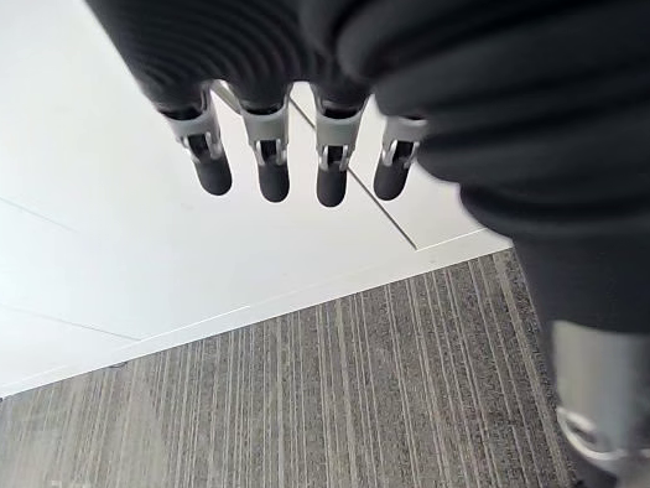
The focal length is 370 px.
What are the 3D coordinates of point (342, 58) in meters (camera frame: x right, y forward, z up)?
(0.003, 0.069, 0.034)

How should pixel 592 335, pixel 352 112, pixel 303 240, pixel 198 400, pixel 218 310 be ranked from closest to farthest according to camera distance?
pixel 592 335 < pixel 352 112 < pixel 303 240 < pixel 218 310 < pixel 198 400

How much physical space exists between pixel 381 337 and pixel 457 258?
200 millimetres

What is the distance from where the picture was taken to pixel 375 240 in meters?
0.55

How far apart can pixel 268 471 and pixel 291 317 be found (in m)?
0.30

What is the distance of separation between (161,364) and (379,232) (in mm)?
784

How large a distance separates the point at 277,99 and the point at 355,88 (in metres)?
0.02

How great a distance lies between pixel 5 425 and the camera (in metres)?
1.34

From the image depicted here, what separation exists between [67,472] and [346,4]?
141.9cm

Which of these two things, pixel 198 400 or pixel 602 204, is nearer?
pixel 602 204

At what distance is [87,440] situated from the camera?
41.96 inches

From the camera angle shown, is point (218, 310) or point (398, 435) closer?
point (398, 435)

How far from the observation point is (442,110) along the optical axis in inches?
2.55

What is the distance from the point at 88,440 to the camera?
1062 millimetres

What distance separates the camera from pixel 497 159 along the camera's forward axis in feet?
0.21

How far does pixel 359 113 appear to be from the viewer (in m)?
0.14

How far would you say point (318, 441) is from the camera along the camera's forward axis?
69.5cm

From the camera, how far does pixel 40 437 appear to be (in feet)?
3.93

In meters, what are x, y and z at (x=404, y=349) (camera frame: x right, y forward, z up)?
(0.142, 0.660, -0.187)

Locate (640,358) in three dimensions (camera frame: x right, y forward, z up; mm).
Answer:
(74, 87, -27)

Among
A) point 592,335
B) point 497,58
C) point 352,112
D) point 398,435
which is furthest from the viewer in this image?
point 398,435

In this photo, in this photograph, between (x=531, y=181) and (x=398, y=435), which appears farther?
(x=398, y=435)

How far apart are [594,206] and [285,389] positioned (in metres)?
0.78
